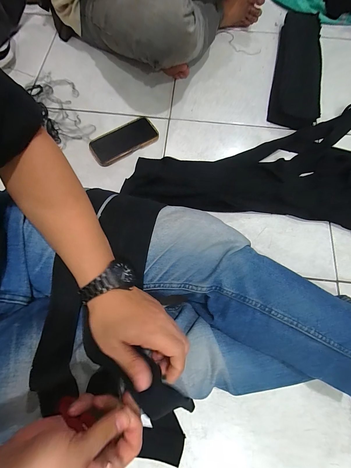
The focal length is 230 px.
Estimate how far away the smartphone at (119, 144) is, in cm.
56.4
